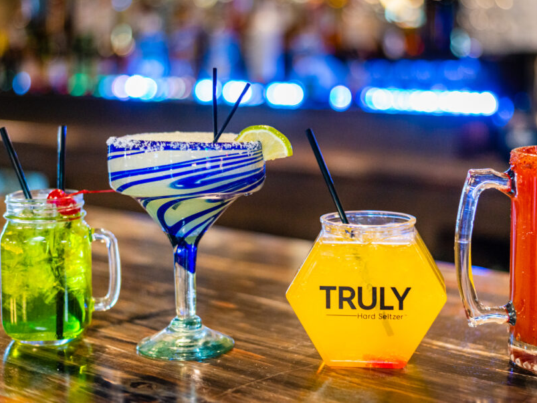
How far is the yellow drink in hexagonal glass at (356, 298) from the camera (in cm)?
79.6
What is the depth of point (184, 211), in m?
0.817
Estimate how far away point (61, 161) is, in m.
0.911
